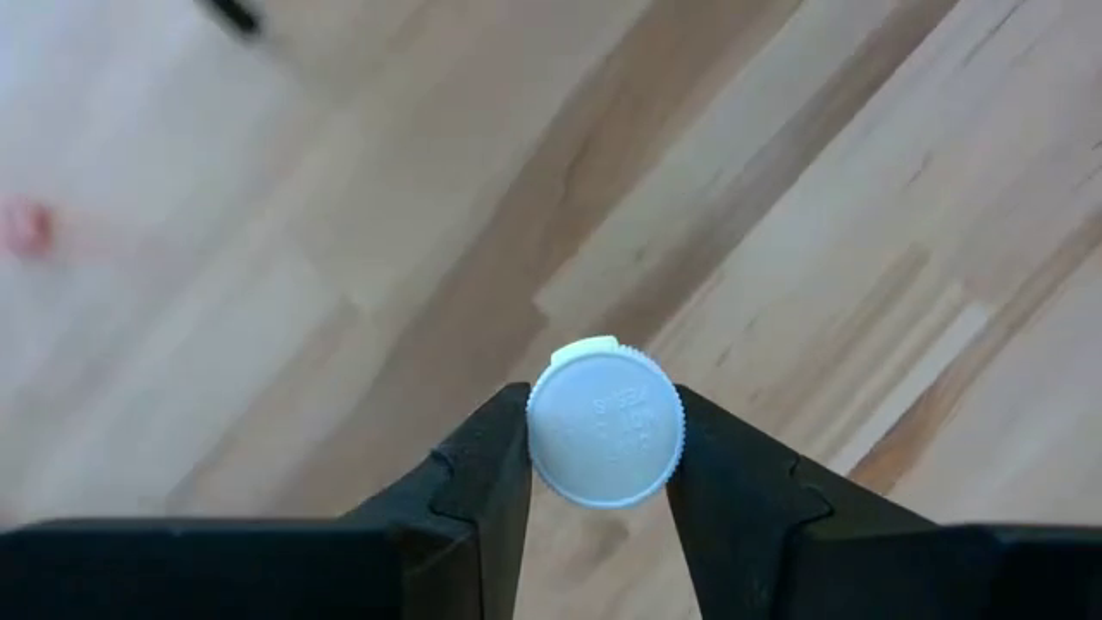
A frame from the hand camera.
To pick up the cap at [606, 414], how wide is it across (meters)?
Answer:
0.025 meters wide.
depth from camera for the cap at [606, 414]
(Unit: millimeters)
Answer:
87 millimeters from the camera.
